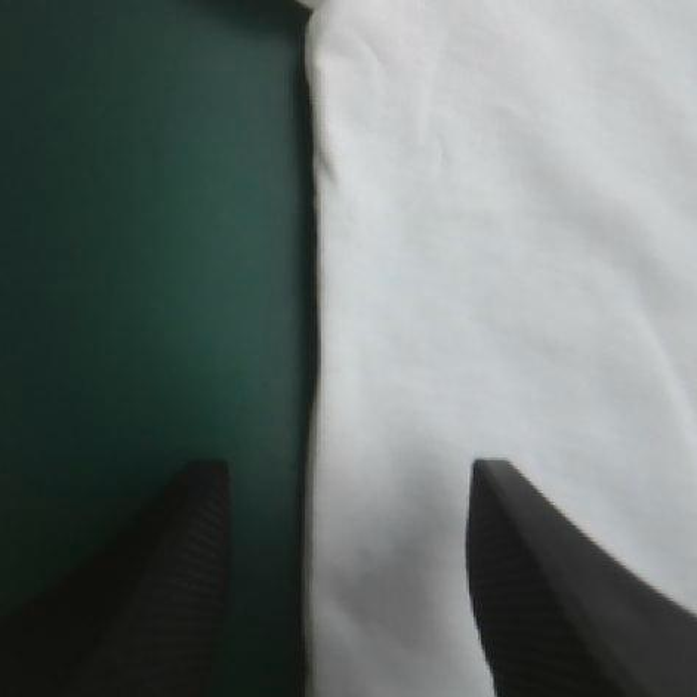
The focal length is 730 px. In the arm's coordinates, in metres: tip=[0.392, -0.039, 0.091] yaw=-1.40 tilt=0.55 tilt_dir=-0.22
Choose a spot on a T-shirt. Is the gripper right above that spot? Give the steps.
T-shirt: at (545, 267)
Where the gripper would land: (337, 501)
Offset right in the image ≈ 0.045 m
Offset up in the image ≈ 0.045 m
Image right, in the arm's axes = (cos(yaw), sin(yaw)) = (cos(-1.40), sin(-1.40)) = (0.170, -0.985)
Image up, in the arm's axes = (-sin(yaw), cos(yaw)) = (0.985, 0.170)
Move = offset right × image right + offset up × image up = 0.045 × (0.170, -0.985) + 0.045 × (0.985, 0.170) = (0.052, -0.037) m
Goal = tip + move = (0.392, -0.039) + (0.052, -0.037) = (0.444, -0.076) m
Length of the move = √(0.052² + (-0.037)²) = 0.064 m
Lined up (within 0.02 m)? 0.064 ≥ 0.02, so no
